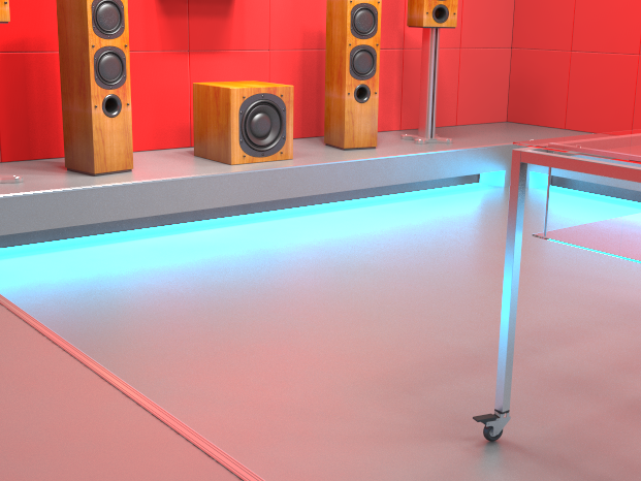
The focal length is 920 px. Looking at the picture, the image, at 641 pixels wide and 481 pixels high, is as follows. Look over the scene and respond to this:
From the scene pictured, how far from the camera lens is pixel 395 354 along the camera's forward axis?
2.63 metres

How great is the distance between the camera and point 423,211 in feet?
15.1

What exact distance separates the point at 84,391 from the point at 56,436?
0.61ft

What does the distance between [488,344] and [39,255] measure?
1872mm

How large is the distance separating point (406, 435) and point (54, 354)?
0.81 meters

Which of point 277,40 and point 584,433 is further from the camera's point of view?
point 277,40

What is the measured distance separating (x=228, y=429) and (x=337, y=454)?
0.28m

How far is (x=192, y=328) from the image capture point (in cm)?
282

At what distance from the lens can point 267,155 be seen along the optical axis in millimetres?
4431

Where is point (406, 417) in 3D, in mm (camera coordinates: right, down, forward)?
(209, 431, 2219)

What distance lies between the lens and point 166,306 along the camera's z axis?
3040 millimetres

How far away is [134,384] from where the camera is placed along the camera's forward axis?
240cm

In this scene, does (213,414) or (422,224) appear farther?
(422,224)

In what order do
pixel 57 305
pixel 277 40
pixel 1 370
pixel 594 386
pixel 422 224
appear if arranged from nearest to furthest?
pixel 1 370 < pixel 594 386 < pixel 57 305 < pixel 422 224 < pixel 277 40

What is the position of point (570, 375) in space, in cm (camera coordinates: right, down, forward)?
(69, 37, 250)

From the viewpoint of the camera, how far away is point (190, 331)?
2796 mm

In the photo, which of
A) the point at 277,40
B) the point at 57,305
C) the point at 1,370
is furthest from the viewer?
the point at 277,40

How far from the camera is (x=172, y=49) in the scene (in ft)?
15.4

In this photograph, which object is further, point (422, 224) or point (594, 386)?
point (422, 224)

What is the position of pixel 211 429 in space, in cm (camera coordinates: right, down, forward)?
(-26, 44, 214)

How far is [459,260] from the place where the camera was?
144 inches

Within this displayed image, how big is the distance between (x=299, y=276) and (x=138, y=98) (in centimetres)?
170

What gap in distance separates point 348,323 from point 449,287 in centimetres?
56
